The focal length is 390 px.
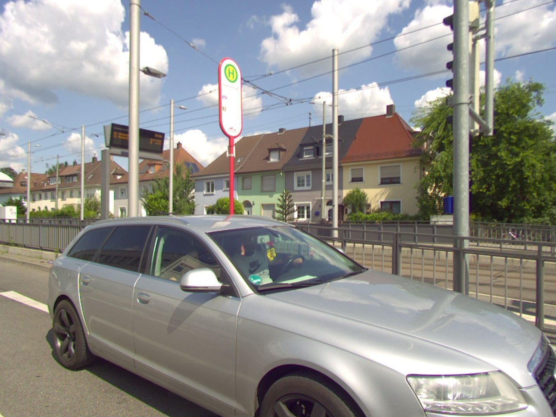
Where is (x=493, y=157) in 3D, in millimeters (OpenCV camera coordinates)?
(12869, -2962, 24347)

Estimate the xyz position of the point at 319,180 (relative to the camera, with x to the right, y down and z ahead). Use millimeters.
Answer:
(3773, -2530, 36180)

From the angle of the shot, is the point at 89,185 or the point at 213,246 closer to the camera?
the point at 213,246

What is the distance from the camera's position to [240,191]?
41686 millimetres

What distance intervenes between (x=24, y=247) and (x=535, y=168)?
2548 cm

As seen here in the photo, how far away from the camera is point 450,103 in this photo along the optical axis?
4518 millimetres

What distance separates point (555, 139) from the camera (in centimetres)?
2373

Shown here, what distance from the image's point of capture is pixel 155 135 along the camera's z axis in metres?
10.7

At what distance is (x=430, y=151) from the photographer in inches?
1162

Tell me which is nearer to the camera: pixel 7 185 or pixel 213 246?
pixel 213 246

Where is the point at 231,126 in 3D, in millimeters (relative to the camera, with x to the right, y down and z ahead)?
(-831, -1397, 6790)

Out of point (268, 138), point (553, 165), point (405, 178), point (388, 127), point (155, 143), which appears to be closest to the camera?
point (155, 143)

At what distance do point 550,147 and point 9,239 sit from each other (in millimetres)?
27527

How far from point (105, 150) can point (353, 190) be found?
88.7 ft

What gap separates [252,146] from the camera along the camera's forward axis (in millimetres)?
45024

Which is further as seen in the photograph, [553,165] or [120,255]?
[553,165]

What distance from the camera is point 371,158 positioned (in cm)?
3309

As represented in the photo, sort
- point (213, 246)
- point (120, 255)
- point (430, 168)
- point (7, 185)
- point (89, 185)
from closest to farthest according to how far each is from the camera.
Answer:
point (213, 246)
point (120, 255)
point (7, 185)
point (430, 168)
point (89, 185)

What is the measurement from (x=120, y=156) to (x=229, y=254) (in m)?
7.05

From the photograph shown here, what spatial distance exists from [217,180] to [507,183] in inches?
1111

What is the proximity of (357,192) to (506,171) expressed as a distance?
9191 mm

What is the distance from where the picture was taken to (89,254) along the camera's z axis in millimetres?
4201

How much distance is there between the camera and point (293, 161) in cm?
3883
